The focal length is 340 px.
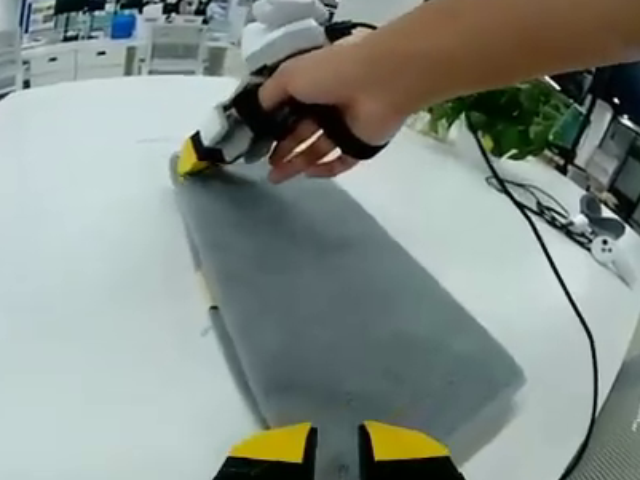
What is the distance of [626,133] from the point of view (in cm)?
411.2

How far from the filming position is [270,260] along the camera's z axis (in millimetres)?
256

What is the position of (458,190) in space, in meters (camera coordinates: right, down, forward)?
(0.250, -0.094, 0.578)

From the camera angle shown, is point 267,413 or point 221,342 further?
point 221,342

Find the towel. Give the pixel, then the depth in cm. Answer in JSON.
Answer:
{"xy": [339, 314], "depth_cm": 22.5}

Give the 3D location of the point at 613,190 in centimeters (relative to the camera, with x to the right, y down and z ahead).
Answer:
(537.9, -109.2, 448.2)

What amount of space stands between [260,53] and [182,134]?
28.9cm

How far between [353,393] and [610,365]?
33.7 centimetres

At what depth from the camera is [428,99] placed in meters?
0.20

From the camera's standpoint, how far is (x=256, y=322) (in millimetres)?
202

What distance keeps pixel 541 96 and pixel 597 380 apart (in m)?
0.71

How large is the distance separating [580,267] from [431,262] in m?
0.36

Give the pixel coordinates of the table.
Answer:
(13, 329)

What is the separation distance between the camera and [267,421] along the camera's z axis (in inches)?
6.09

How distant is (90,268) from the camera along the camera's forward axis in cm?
21.3

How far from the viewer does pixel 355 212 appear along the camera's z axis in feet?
1.15

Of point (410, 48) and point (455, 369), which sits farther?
point (455, 369)

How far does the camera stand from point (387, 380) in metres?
0.19

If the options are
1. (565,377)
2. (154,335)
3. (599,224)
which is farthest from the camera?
(599,224)
